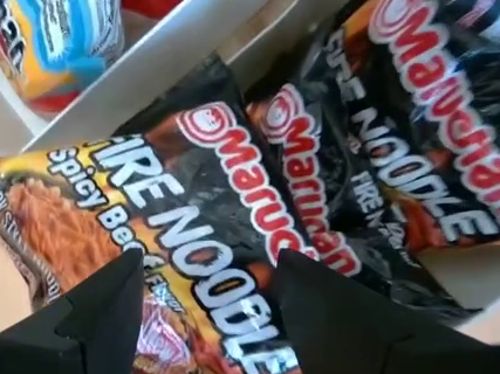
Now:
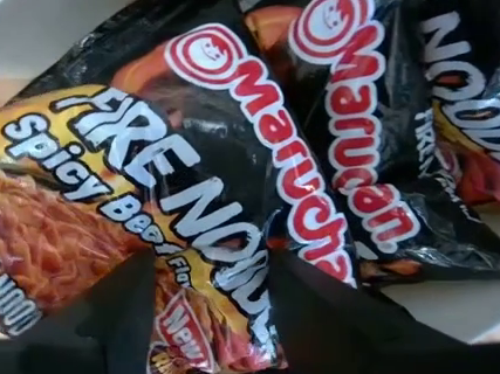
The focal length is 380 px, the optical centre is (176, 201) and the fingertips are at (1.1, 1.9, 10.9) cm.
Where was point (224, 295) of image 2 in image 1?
[203, 310]
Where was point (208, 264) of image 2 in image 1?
[186, 278]
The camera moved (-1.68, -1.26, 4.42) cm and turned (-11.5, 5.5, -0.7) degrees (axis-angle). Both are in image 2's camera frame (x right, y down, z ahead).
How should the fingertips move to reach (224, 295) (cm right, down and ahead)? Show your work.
Match in image 1: (203, 310)
Lens distortion: small
Corrected for the turn = (203, 310) rotated by (11.5, -5.5, 0.7) degrees = (165, 231)
Shift in y = 231 - 295 = -64 px
Pixels from centre = 231 - 201 = 30 px
Depth = (focal length * move down - pixels from centre * move ahead) / shift = (380 * (-1.26) - 30 * 4.42) / (-64) = (-478.8 - 132.6) / (-64) = -611.4 / (-64) = 9.6 cm
Right of the camera = (x - centre x) * depth / focal length = (224 - 176) * 9.6 / 380 = 1.2 cm
Down from the camera = (y - centre y) * depth / focal length = (295 - 201) * 9.6 / 380 = 2.4 cm
From the fingertips = (right, down, depth) - fingertips = (1.2, 2.4, 9.6) - (1.1, 1.9, 10.9) = (0.1, 0.5, -1.3) cm
If I closed now, would that point be between the fingertips? yes
